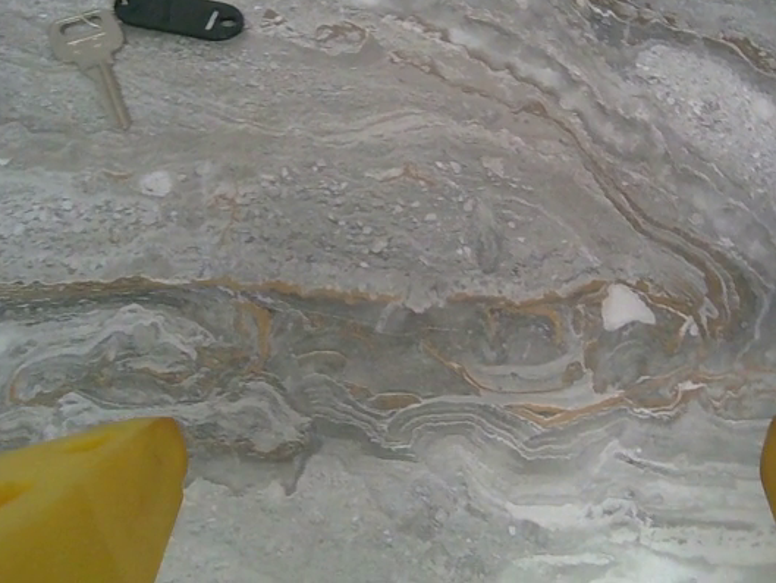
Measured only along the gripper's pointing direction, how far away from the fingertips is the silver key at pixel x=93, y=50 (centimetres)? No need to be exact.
Still 16 cm.
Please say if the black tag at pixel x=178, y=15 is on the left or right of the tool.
From what I can see, left.
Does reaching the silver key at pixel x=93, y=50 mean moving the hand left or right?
The silver key at pixel x=93, y=50? left.
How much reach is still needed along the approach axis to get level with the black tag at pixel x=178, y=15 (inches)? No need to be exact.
That'd be 7 in.
